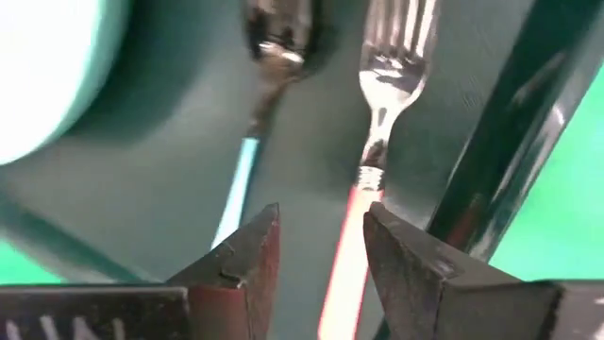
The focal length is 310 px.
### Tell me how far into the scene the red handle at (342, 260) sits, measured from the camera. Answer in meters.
I'd estimate 0.148 m.

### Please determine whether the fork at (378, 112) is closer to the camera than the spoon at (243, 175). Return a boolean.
True

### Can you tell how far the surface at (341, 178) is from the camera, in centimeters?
14.5 cm from the camera.

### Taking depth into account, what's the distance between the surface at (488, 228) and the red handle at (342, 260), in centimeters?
Close to 6.5 cm.

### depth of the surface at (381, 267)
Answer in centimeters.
Estimated at 8.9 cm.

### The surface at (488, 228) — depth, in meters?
0.123 m, roughly.

